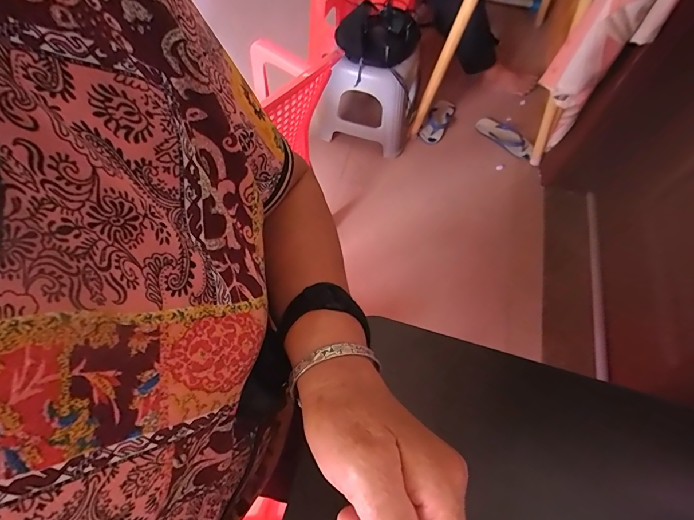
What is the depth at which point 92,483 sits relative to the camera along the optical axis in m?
0.168

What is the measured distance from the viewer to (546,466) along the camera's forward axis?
0.492 meters

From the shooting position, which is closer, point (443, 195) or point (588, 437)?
point (588, 437)

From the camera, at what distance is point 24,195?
0.442 ft

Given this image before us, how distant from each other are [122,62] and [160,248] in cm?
8.0

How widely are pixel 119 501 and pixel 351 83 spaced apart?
4.031 feet

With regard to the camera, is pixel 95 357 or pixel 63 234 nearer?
pixel 63 234

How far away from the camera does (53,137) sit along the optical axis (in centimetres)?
13.9

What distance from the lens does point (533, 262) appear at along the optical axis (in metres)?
1.459

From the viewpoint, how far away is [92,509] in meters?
0.169

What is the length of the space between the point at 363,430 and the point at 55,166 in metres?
0.165

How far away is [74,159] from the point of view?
145 mm

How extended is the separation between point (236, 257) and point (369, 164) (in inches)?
46.85

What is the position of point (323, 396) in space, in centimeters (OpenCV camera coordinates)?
(-1.2, 7.0, 19.6)

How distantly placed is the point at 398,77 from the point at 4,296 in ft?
3.912

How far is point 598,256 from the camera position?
1.458 m

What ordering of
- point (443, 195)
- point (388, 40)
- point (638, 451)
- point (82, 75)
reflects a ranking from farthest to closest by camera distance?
point (443, 195) > point (388, 40) > point (638, 451) > point (82, 75)

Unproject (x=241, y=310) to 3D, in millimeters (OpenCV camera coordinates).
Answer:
(-60, 29, 218)

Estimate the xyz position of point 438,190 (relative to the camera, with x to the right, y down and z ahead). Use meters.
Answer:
(0.402, -0.305, 1.658)

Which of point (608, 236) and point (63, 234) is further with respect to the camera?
point (608, 236)

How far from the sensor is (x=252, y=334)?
22.6 cm

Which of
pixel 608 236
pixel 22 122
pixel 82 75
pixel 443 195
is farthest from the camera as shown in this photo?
pixel 443 195

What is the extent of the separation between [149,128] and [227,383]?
138 mm
